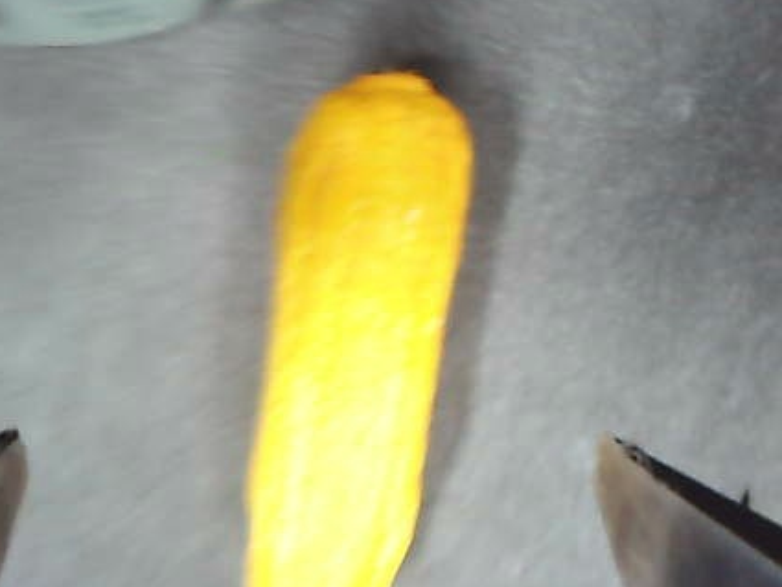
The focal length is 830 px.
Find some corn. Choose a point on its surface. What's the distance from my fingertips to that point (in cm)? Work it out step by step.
Where the fingertips would meet: at (326, 455), depth ≈ 13.4 cm
Corn: at (357, 372), depth ≈ 17.5 cm
Forward = object depth − fingertip depth = 17.5 − 13.4 = 4.1 cm
Right of the fingertips ≈ 0.7 cm
Down from the fingertips ≈ -1.0 cm
Straight-line distance = √(forward² + right² + down²) = √(4.1² + 0.7² + (-1.0)²) = 4.3 cm
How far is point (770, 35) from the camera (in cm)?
18.9
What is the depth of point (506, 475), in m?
0.210
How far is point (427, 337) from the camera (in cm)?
17.5
